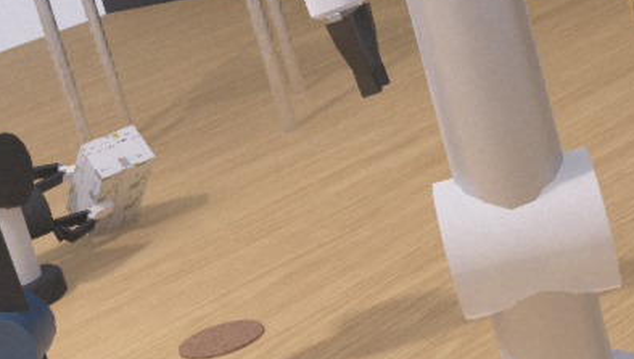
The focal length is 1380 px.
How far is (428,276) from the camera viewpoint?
1.549 m

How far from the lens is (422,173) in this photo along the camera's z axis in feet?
6.560

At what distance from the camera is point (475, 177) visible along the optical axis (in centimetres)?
102.9

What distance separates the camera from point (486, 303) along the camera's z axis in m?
1.043

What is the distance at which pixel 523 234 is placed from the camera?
1.019 meters

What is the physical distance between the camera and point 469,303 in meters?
1.041

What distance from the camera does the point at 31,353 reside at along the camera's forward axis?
3.947 ft

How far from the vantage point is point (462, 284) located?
1030mm

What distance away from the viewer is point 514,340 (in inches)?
41.77
